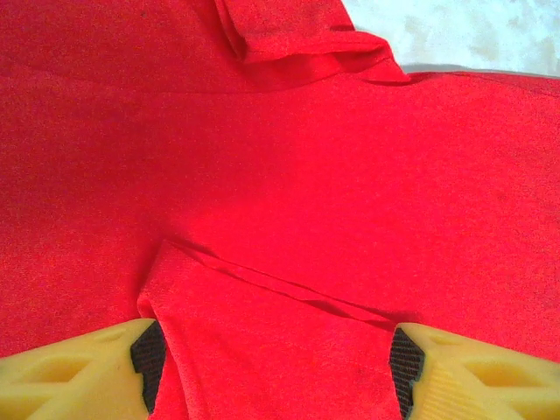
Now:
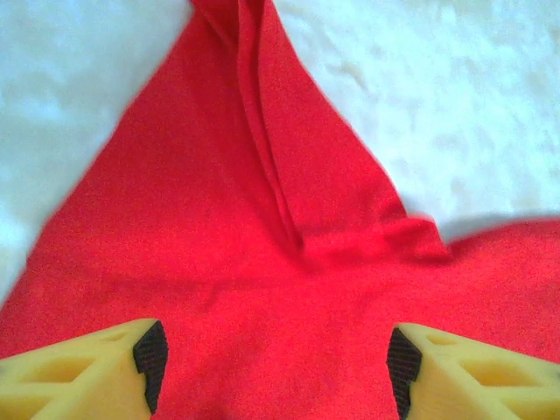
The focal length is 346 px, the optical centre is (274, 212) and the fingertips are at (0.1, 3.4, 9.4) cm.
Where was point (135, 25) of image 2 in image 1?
out of view
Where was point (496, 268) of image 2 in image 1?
[457, 104]
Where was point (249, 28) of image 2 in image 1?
out of view
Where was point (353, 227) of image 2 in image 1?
[300, 33]
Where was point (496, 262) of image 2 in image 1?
[456, 95]
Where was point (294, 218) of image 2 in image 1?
[235, 20]
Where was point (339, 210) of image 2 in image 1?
[283, 17]
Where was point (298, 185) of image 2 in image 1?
out of view
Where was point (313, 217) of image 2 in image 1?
[256, 21]
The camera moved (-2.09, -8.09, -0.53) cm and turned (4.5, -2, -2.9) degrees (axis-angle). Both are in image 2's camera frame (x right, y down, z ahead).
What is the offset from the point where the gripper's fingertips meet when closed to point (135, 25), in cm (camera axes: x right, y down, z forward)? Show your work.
In image 1: out of view, so can't triangulate
Estimated depth: about 17.8 cm
Right of the camera: about -7.3 cm
Down from the camera: about -9.8 cm
Offset = (right, down, depth) - fingertips = (-7.3, -9.8, 17.8) - (0.1, 3.4, 9.4) = (-7.4, -13.2, 8.4) cm
Would closing now pinch that exact spot? no
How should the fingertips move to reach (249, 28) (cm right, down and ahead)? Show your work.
In image 1: out of view, so can't triangulate
Estimated depth: about 18.9 cm
Right of the camera: about -1.3 cm
Down from the camera: about -10.2 cm
Offset = (right, down, depth) - fingertips = (-1.3, -10.2, 18.9) - (0.1, 3.4, 9.4) = (-1.4, -13.6, 9.5) cm
Would closing now pinch that exact spot? no
